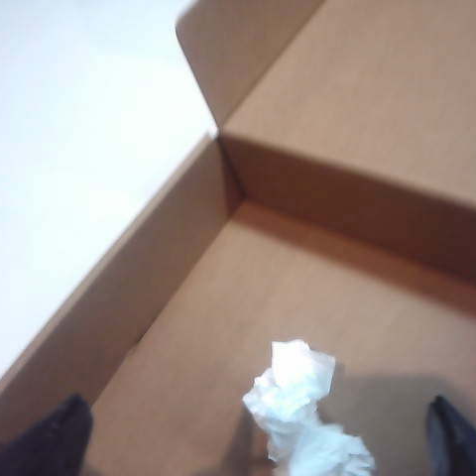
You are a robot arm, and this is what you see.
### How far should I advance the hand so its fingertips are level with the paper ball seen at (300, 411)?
6.2 cm

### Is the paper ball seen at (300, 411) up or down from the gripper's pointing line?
down

